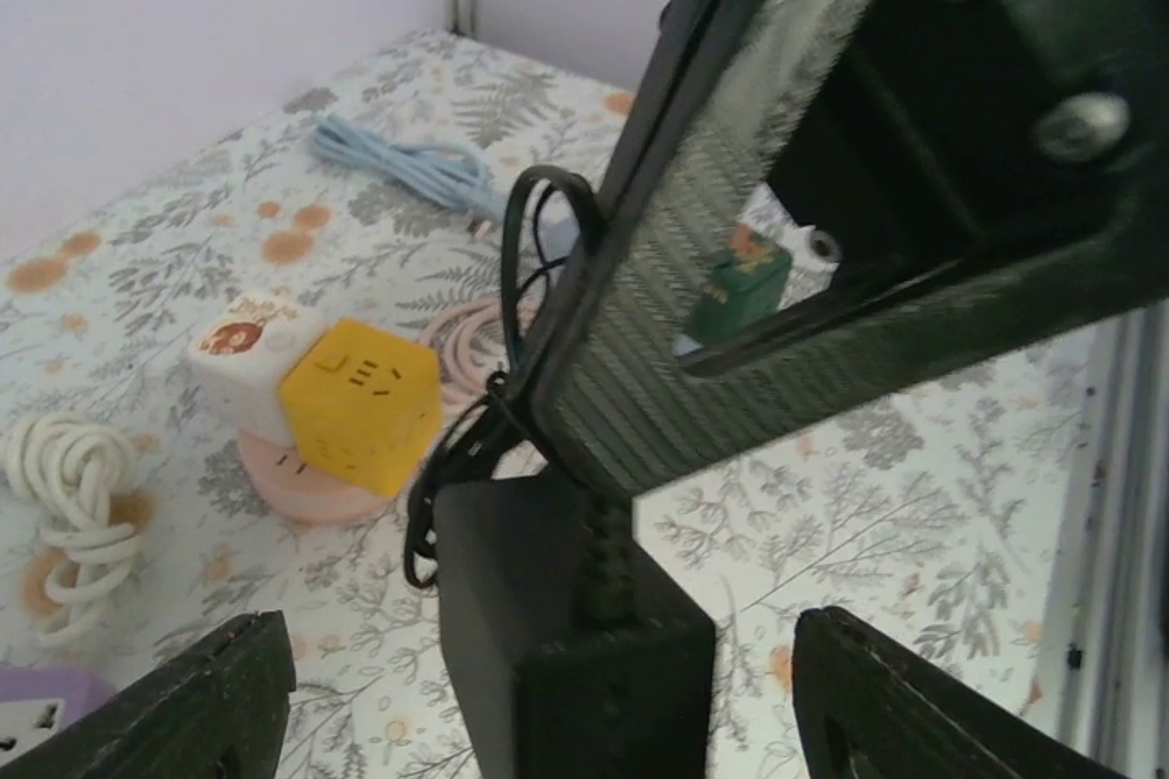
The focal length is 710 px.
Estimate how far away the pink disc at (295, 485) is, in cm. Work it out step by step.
Physical size: about 7.4 cm
Endpoints: (242, 462), (369, 517)
Size in the image = sqrt((369 - 242)^2 + (517 - 462)^2) = 138 px
Depth = focal length * physical size / size in the image = 710 * 7.4 / 138 = 38.1 cm
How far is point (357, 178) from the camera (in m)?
0.61
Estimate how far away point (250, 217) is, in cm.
57.0
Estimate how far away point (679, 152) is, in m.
0.07
